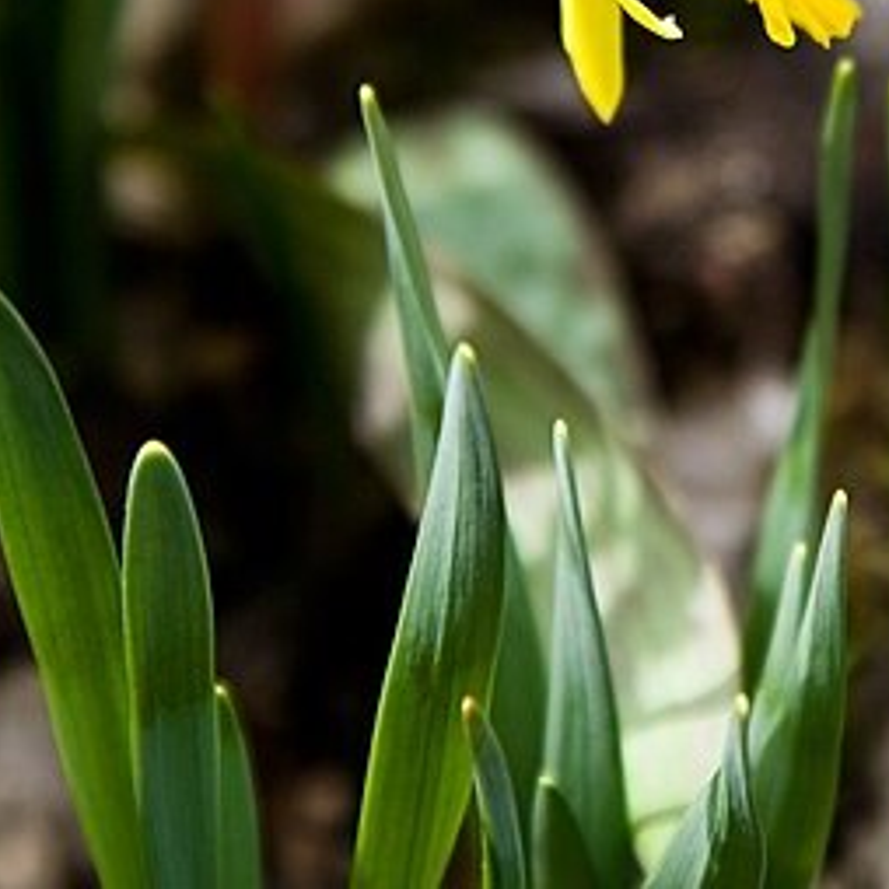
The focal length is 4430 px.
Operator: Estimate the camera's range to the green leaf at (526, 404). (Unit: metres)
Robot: 0.364 metres
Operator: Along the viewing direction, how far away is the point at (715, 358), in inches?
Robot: 17.7 inches
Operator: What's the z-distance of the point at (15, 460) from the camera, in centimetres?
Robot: 30.0 centimetres
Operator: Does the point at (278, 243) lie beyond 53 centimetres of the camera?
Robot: no
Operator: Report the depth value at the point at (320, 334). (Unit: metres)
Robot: 0.401 metres
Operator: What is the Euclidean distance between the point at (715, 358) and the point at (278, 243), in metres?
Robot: 0.064 metres
